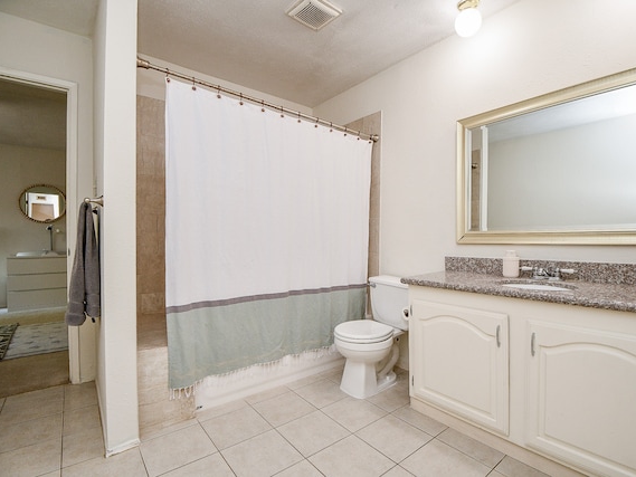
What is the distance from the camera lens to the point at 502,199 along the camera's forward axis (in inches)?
74.6

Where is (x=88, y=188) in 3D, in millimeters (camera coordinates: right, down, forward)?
(-1653, -364, 2373)

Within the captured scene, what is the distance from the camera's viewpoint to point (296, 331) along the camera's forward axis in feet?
7.31

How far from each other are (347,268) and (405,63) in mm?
1655

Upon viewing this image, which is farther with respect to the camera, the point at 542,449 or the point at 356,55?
the point at 356,55

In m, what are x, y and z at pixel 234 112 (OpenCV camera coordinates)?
(-0.51, -0.77, 1.95)

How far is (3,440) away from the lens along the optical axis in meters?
1.66

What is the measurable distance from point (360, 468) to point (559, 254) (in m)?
1.47

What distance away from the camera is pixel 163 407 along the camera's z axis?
176 cm

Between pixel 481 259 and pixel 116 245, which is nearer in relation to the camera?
pixel 116 245

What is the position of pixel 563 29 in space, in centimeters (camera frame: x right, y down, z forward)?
(129, -110, 159)

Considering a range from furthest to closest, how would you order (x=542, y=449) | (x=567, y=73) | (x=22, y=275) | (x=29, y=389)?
1. (x=22, y=275)
2. (x=29, y=389)
3. (x=567, y=73)
4. (x=542, y=449)

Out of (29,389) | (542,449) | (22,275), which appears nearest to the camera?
(542,449)

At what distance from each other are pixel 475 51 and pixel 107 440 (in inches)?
117

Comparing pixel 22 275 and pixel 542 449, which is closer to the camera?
pixel 542 449

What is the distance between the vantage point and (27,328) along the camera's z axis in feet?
12.2

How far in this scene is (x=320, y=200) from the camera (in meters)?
2.35

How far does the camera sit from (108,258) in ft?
5.01

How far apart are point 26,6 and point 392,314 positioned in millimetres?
3017

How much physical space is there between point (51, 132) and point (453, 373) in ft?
17.9

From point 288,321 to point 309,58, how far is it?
1972mm

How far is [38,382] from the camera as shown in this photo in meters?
2.31

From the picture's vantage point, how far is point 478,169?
6.55 ft
